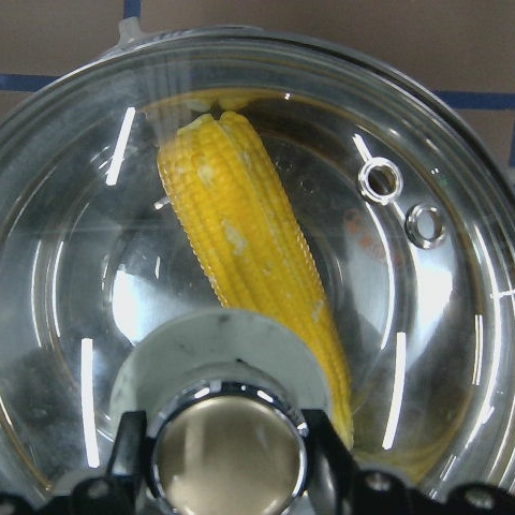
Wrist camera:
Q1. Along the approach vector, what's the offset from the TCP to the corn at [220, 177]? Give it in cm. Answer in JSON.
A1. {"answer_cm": 7}

